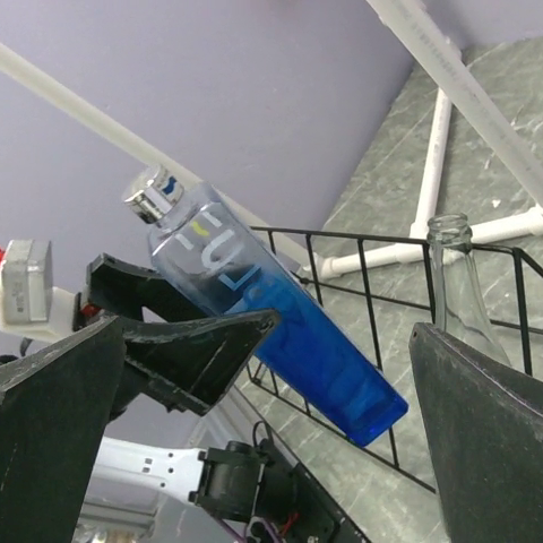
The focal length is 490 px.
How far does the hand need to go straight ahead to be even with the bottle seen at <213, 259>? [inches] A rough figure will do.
5 in
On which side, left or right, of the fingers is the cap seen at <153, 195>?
Left
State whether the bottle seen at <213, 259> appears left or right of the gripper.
Left
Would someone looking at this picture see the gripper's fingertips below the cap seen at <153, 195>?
Yes
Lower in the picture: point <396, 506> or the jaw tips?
Point <396, 506>
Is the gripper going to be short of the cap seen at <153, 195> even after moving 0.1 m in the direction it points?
Yes
